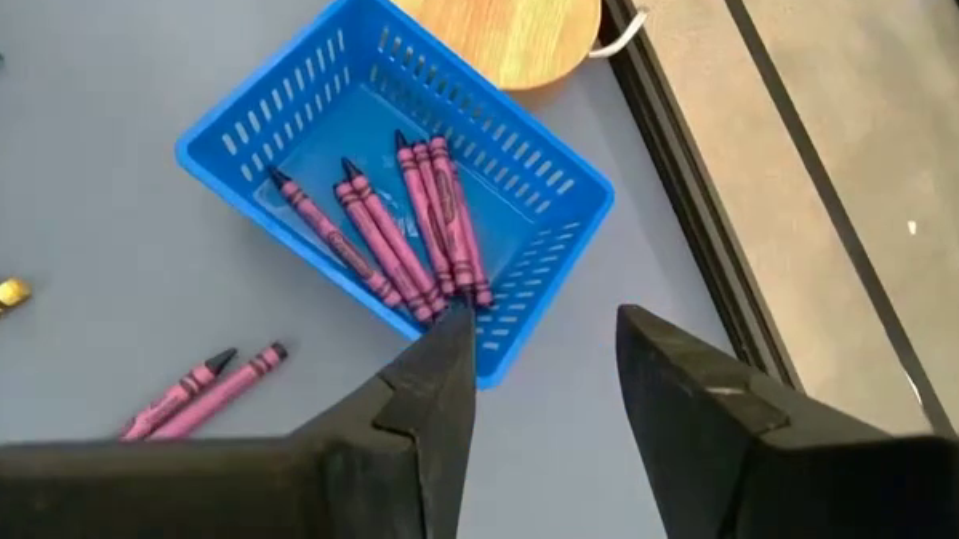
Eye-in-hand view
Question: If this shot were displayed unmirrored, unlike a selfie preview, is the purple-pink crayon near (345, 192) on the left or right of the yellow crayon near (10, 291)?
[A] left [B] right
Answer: B

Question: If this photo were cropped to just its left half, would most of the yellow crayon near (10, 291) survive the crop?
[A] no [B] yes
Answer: B

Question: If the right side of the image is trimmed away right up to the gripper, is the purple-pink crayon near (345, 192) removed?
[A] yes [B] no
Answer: B

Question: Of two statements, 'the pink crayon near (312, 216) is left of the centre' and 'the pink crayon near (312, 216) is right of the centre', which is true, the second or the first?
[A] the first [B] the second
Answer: A

